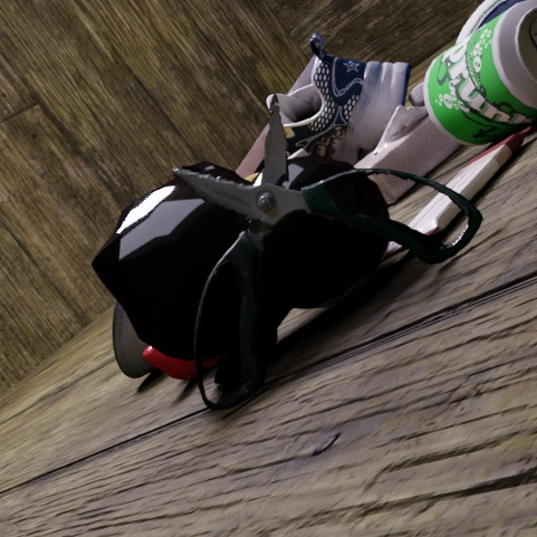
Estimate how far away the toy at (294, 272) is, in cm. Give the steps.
Edges: (105, 287), (389, 212)
Physical size parallel to the image plane ≈ 19.9 cm
Size in the image = √((389 − 105)² + (287 − 212)²) = 294 px
Focal length ≈ 1020 px
Distance from the camera = focal length × physical size ÷ size in the image = 1020 × 19.9 ÷ 294 = 69.0 cm
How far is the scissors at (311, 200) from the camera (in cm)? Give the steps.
Edges: (196, 389), (470, 198)
Physical size parallel to the image plane ≈ 20.4 cm
Size in the image = √((470 − 196)² + (389 − 198)²) = 334 px
Distance from the camera = focal length × physical size ÷ size in the image = 1020 × 20.4 ÷ 334 = 62.3 cm
